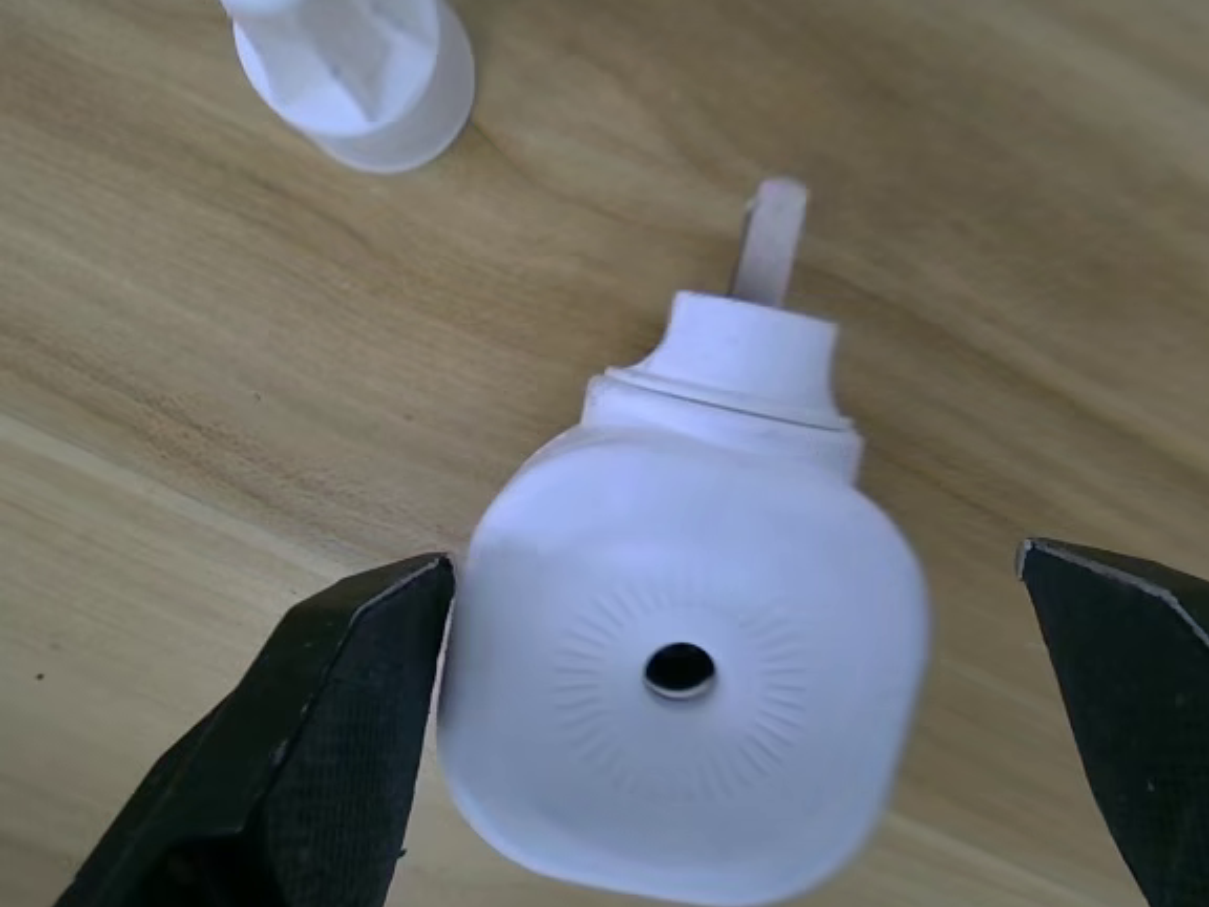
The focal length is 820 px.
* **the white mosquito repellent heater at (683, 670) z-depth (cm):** 9.1
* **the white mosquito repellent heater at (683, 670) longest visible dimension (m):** 0.079
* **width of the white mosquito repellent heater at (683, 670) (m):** 0.048
